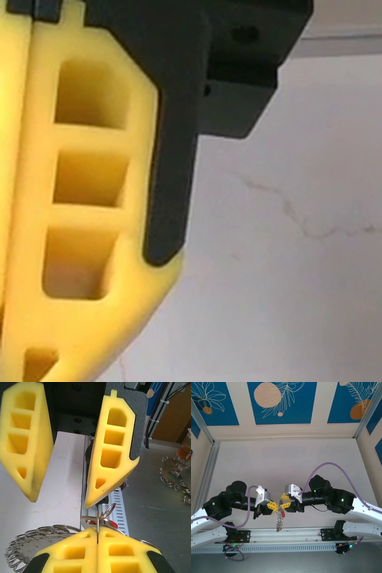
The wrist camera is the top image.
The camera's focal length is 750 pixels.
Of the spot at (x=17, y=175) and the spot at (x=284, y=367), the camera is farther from the spot at (x=284, y=367).
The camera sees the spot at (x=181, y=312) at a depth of 47 centimeters.
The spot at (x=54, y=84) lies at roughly 11 centimeters from the camera.
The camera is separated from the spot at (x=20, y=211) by 10 centimeters.
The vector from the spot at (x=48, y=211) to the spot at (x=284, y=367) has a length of 36 centimeters.
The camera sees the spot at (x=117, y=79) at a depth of 11 centimeters.
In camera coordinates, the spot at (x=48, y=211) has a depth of 10 centimeters.
